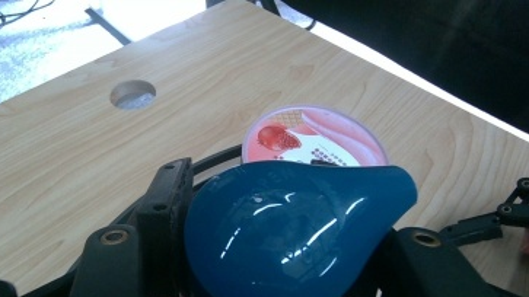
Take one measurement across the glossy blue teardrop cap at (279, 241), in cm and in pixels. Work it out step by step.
True size ≈ 4.6 cm
Opposite edges: (184, 238), (375, 246)
Size in pixels = √((375 - 184)² + (246 - 238)²) = 191 px
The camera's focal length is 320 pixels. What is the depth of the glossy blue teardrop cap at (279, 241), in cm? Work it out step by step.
Distance from the camera = focal length · true size / size in pixels = 320 · 4.6 / 191 = 7.7 cm
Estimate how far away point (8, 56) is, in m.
1.382
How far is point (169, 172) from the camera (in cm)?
10.1
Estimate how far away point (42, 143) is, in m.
0.302
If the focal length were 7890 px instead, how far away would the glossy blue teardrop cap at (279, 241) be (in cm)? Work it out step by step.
Distance from the camera = focal length · true size / size in pixels = 7890 · 4.6 / 191 = 190.0 cm
